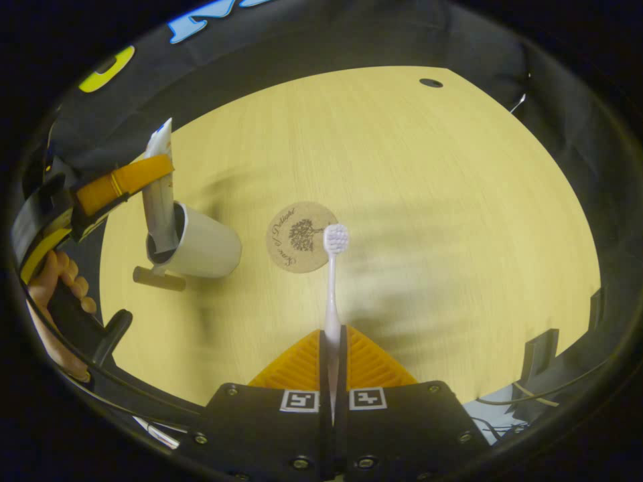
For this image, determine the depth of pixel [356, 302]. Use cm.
21.3
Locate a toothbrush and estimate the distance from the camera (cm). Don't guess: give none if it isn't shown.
[331, 282], 15.2 cm
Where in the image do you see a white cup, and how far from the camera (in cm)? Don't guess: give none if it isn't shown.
[197, 244], 18.3 cm
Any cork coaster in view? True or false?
True
